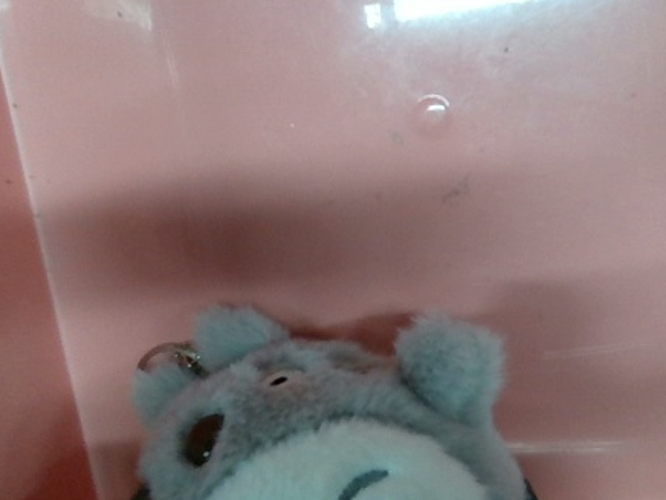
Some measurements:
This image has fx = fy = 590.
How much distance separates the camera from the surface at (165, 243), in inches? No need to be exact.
6
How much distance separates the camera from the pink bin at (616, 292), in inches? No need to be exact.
6
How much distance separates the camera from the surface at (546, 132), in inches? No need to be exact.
6
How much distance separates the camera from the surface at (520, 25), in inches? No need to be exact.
5
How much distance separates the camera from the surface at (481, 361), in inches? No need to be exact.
5
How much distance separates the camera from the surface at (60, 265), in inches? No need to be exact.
7
